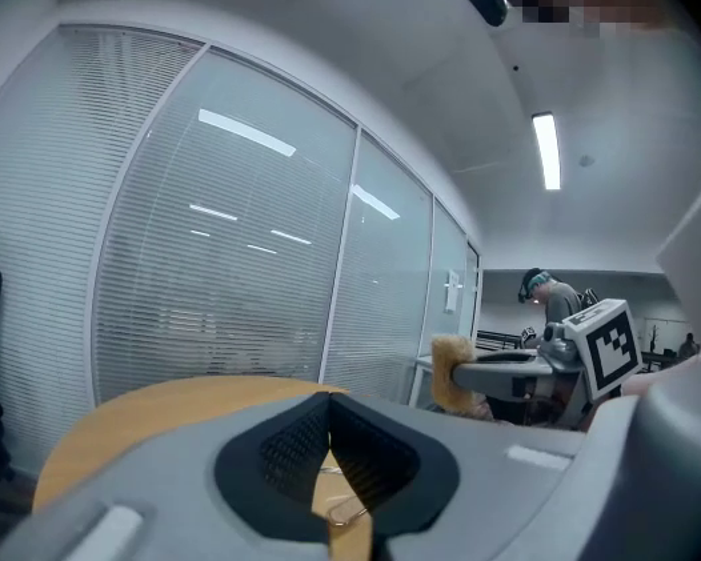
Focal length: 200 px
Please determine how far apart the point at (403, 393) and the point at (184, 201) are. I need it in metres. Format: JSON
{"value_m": 2.08}
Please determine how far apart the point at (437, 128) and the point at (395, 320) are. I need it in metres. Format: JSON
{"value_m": 2.53}
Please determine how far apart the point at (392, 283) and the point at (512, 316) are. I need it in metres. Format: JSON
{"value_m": 3.43}
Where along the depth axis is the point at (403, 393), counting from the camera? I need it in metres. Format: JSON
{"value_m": 1.68}
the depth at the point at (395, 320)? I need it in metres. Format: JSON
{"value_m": 1.54}
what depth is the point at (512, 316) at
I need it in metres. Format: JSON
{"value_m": 3.36}
